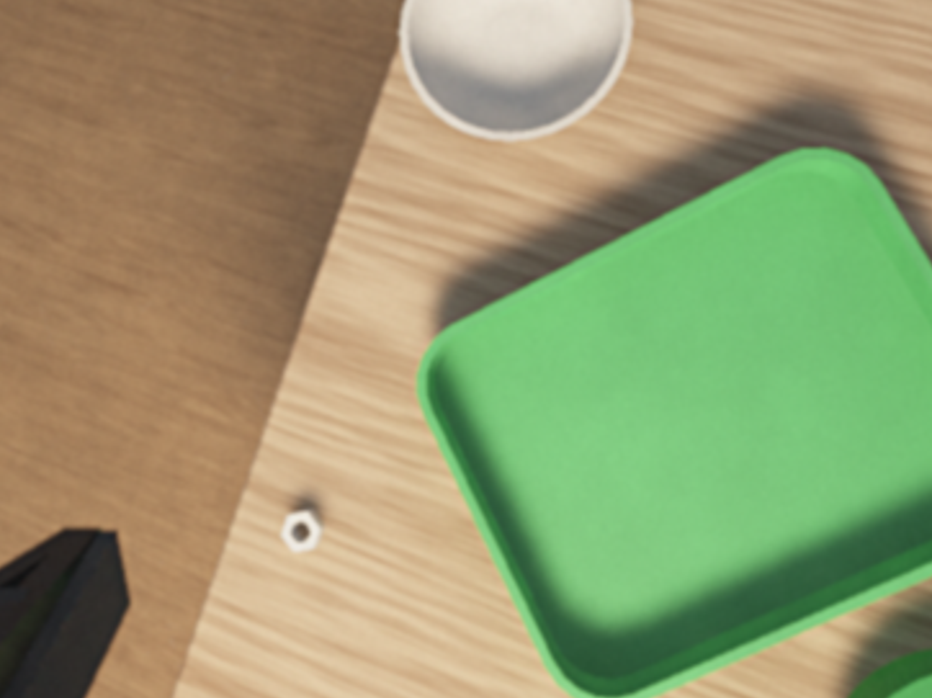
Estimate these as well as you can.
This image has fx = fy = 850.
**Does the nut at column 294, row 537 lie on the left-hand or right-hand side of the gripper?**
left

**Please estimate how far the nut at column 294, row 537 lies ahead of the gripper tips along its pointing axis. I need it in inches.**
9.8

